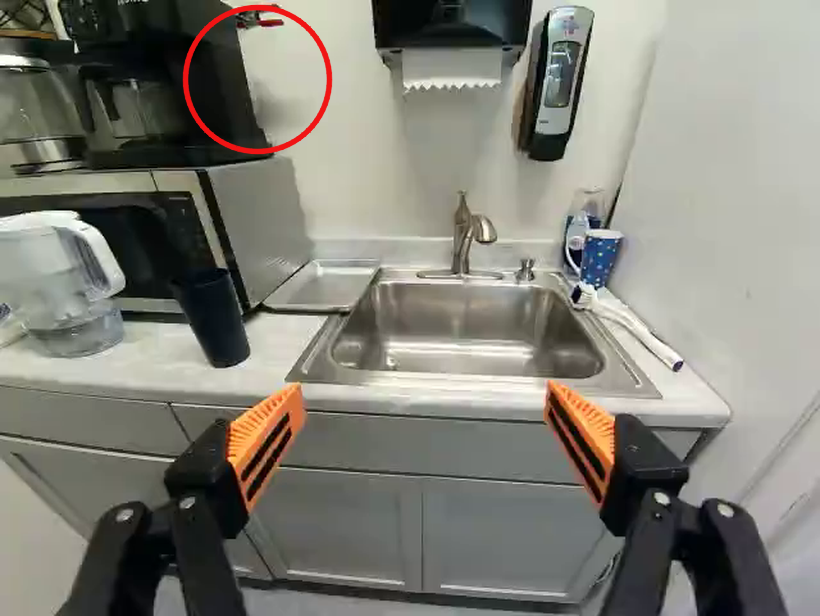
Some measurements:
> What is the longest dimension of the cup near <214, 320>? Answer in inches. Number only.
6.6
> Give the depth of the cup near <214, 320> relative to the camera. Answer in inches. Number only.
18.8
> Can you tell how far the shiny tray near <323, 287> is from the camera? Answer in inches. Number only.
30.9
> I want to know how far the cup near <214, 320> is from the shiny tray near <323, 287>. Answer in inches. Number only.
12.9
